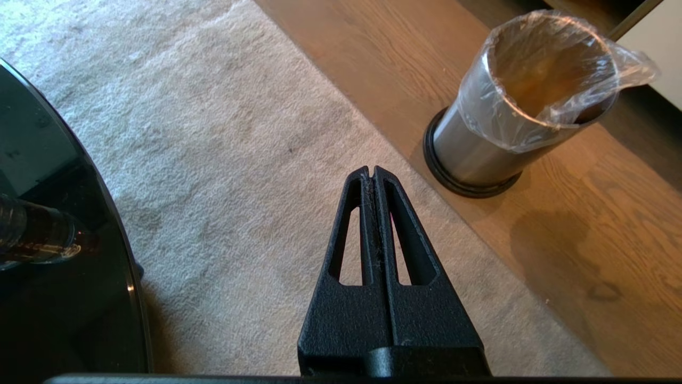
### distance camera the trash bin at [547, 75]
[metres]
I'd say 0.603 metres.

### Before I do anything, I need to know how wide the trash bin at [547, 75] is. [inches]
7.2 inches wide.

